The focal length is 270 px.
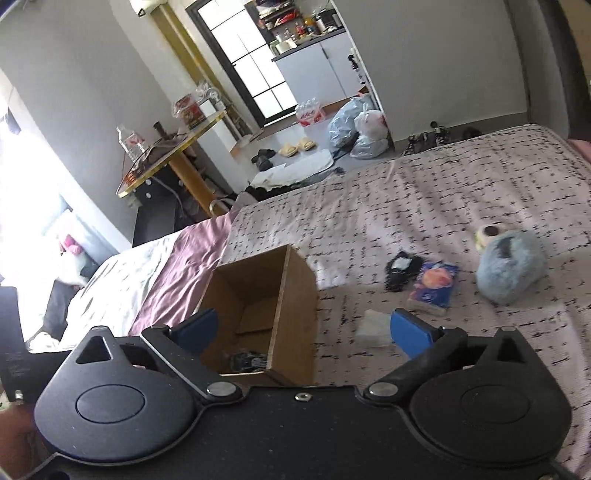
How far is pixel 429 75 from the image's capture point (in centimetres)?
112.8

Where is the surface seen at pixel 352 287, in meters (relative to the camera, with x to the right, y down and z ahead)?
(0.072, 0.066, 0.403)

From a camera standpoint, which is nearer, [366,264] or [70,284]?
[366,264]

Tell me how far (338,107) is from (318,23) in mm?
942

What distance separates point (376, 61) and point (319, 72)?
1.291 m

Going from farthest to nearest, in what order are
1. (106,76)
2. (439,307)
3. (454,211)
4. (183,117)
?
(106,76), (183,117), (454,211), (439,307)

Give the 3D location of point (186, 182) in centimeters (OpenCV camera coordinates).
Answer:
(-49.4, -25.6, 106.5)

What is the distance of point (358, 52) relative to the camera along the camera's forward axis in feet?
3.696

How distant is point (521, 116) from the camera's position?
1094 mm

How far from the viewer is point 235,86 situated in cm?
281.5

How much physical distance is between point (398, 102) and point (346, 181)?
986mm

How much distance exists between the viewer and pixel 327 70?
2196 mm

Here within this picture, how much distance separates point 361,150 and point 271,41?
1.943m

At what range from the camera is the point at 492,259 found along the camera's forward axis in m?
0.262

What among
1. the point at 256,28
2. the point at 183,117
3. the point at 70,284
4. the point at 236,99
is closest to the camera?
the point at 183,117

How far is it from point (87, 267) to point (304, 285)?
2439 millimetres

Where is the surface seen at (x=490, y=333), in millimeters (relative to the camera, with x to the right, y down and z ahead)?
(212, 103, 249)

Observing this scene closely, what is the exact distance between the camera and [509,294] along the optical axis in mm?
244

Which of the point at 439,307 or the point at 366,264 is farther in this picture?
the point at 366,264

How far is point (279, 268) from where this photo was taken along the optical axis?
1.371 feet

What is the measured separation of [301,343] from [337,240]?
23.2 centimetres

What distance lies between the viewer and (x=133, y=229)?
4.989ft

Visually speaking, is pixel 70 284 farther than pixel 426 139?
Yes
